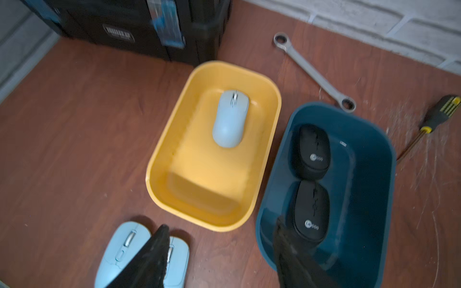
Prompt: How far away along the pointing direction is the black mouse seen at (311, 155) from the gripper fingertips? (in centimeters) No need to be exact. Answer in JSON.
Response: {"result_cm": 18}

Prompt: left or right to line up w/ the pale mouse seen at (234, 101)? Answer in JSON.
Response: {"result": "right"}

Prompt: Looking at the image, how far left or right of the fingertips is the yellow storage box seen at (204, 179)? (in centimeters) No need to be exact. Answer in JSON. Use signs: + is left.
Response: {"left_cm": 4}

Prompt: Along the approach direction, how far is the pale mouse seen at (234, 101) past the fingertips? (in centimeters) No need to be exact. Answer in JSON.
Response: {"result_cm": 24}

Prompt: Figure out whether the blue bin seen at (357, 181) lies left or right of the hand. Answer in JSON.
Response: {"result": "right"}

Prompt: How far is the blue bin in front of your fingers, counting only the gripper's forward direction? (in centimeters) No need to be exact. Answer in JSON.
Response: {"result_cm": 17}

